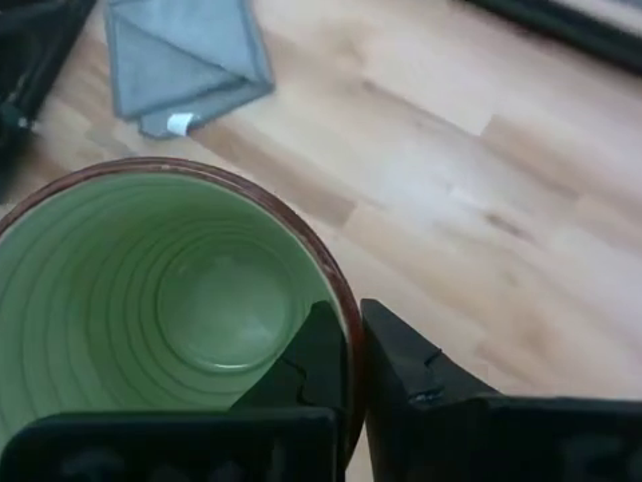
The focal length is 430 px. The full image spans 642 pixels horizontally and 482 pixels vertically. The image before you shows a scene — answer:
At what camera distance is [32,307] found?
0.342 feet

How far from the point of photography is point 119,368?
136 millimetres

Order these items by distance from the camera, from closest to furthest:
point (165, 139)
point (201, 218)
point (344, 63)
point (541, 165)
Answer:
point (201, 218)
point (541, 165)
point (344, 63)
point (165, 139)

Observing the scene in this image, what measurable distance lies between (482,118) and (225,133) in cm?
23.7

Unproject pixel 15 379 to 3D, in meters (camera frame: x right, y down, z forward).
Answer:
(-0.074, 0.034, 0.100)

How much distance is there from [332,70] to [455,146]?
5.25 inches

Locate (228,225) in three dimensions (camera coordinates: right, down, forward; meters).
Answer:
(-0.029, -0.005, 0.132)

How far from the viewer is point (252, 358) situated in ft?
0.591

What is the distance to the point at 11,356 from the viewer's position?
9.9cm

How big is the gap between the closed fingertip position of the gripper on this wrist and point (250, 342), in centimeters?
8.2

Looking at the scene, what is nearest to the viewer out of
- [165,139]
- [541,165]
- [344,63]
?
[541,165]

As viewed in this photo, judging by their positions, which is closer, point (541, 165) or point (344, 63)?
point (541, 165)

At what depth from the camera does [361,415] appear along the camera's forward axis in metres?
0.088

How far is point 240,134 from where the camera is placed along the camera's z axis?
423 millimetres

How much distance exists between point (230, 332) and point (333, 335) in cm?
10.4

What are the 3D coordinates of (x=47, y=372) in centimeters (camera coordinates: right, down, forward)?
(-7.3, 3.5, 11.1)

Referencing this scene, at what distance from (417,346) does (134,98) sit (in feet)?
1.482

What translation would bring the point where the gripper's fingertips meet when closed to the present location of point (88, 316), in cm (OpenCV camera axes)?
(-7.3, 0.3, 1.5)

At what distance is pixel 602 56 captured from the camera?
1.157ft

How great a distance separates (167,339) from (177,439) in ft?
0.439

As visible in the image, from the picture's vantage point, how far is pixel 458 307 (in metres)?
0.371

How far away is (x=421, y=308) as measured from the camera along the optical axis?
14.85 inches

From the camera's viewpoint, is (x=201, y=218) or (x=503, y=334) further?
(x=503, y=334)

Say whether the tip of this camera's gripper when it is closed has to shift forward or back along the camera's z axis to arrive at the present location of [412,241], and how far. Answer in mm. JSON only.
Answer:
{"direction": "forward", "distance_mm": 272}

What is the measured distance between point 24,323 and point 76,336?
20 mm

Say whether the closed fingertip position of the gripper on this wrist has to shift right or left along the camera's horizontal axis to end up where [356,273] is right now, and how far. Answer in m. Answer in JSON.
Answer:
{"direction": "right", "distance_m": 0.027}

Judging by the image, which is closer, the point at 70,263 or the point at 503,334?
the point at 70,263
